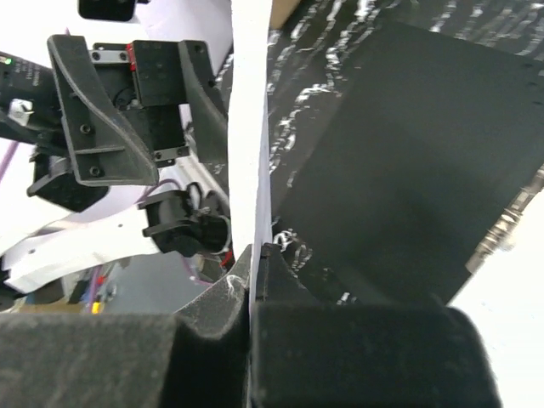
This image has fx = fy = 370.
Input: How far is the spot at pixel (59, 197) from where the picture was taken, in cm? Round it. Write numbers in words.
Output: Thirty-eight centimetres
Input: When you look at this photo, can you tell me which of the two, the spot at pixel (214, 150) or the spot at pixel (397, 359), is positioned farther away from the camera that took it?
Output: The spot at pixel (214, 150)
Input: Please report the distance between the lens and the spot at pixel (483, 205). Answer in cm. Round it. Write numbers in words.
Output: Thirty-six centimetres
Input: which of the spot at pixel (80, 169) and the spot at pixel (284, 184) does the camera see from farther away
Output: The spot at pixel (284, 184)
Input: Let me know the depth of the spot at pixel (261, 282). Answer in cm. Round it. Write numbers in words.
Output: Ten centimetres
